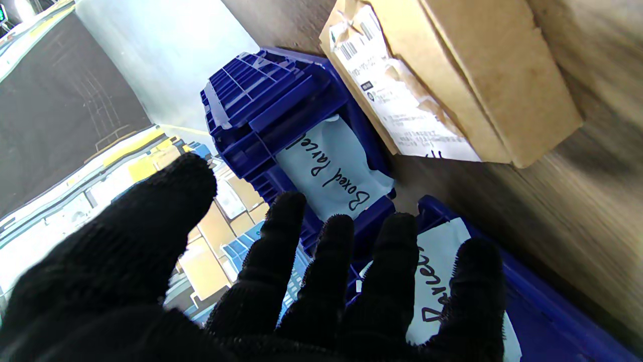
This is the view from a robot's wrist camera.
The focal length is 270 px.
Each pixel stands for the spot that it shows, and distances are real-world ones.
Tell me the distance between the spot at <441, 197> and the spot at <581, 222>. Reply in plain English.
My estimate is 127 mm.

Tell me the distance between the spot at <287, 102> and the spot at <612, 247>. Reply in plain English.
My estimate is 224 mm.

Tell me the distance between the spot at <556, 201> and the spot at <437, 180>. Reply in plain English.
My estimate is 108 mm.

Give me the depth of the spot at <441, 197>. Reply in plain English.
About 263 mm from the camera.

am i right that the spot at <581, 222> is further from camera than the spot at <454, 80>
yes

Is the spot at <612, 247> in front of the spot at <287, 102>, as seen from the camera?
yes

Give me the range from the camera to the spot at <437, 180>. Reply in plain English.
249 mm from the camera.

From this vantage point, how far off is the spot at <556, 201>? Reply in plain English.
143 mm or so.

